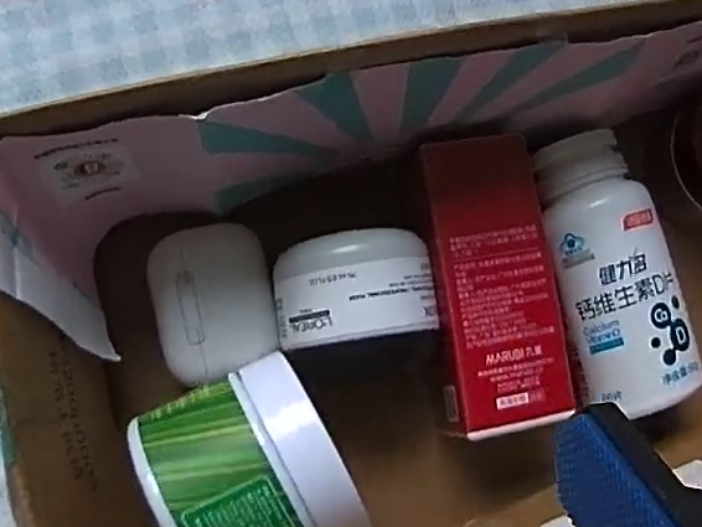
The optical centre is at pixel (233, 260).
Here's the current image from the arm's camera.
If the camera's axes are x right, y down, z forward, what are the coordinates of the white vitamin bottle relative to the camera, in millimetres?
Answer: 132, 30, 243
